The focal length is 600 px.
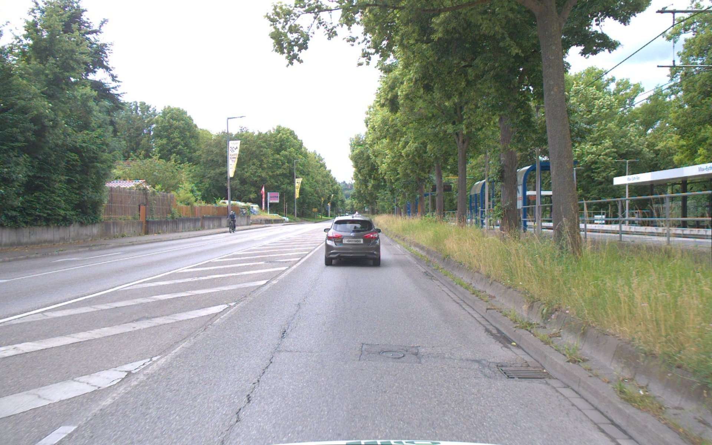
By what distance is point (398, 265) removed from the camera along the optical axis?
19.2 meters

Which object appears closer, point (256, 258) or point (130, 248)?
point (256, 258)

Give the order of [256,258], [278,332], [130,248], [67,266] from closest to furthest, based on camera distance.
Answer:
[278,332] → [67,266] → [256,258] → [130,248]

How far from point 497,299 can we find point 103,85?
29717 millimetres

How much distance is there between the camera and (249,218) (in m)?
76.2

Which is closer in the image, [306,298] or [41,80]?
[306,298]

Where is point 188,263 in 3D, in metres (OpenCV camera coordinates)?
(-5.38, 1.32, 18.66)

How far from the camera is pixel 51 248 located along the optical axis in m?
24.2

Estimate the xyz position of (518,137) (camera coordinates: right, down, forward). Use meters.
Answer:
(4.28, -2.13, 16.31)

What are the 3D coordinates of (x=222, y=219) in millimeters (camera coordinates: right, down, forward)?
(-14152, 60, 60704)

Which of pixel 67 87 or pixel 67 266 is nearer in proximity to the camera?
pixel 67 266

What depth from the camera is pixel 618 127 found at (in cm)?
6239

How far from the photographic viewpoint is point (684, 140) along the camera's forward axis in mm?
34559

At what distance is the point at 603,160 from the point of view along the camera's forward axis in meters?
51.2

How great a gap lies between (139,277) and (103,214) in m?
20.3

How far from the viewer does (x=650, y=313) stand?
5349mm

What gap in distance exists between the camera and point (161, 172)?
54.1m

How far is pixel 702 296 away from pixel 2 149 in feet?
75.1

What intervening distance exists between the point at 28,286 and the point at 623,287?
11152 millimetres

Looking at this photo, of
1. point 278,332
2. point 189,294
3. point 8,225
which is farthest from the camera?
point 8,225

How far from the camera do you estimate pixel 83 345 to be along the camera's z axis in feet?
22.3

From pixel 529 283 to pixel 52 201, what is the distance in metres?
23.1

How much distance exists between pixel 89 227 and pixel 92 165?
12.8 ft
